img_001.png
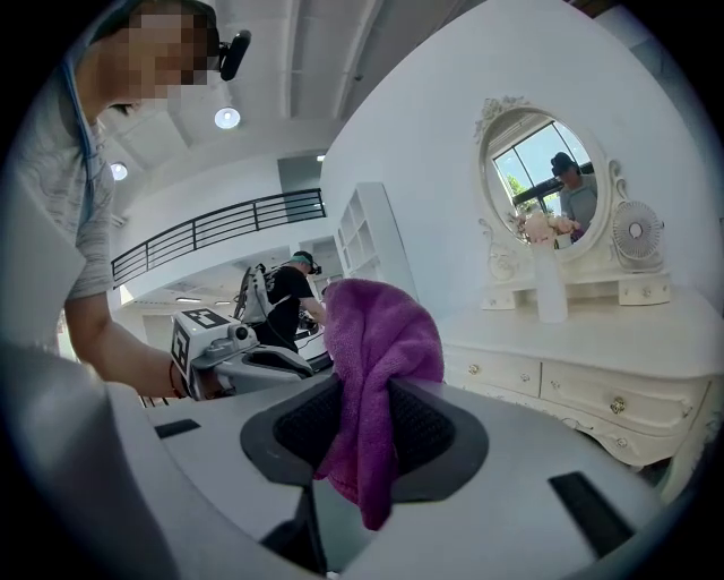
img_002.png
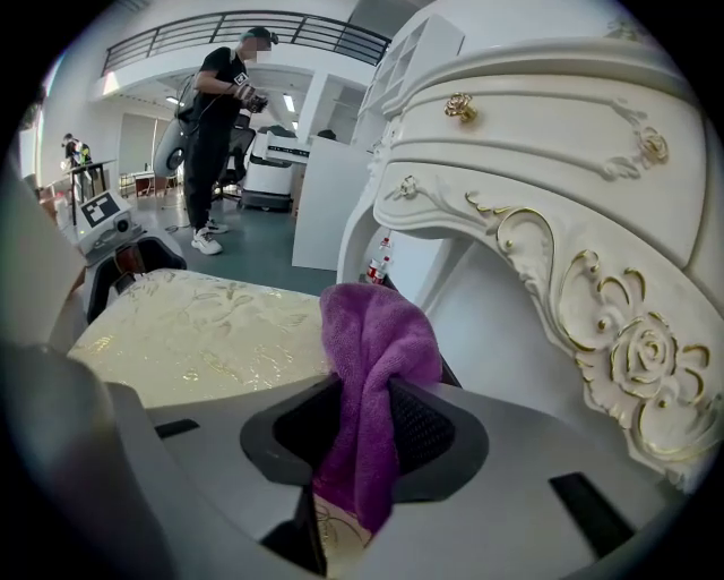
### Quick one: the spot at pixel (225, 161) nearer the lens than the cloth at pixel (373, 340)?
No

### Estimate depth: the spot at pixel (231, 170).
146 centimetres

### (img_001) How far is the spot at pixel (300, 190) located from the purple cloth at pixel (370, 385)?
448 centimetres

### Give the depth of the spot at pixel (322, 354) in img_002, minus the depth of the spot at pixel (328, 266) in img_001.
-430 centimetres

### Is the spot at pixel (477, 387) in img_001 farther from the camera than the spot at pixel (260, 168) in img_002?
No

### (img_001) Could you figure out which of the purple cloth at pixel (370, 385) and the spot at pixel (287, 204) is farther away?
The spot at pixel (287, 204)

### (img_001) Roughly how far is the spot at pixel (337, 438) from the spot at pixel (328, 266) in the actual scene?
450 centimetres

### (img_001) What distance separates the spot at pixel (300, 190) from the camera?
355 centimetres

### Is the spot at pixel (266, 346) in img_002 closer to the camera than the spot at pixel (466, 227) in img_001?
Yes

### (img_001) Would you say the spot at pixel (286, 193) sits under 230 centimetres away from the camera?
No

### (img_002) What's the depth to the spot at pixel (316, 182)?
80 centimetres

